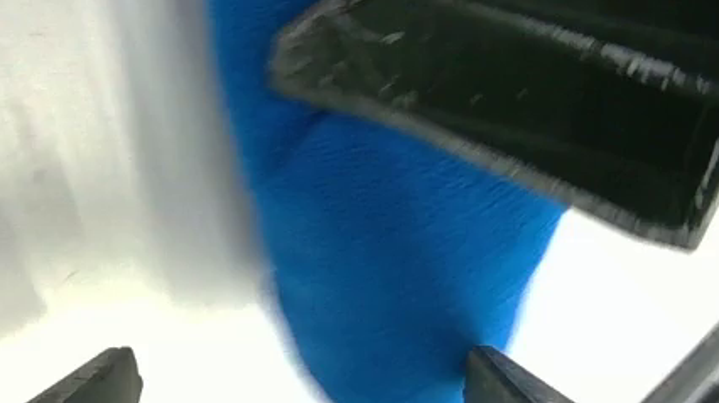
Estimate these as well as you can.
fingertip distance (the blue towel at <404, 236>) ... 3.3 centimetres
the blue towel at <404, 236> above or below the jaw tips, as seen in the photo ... above
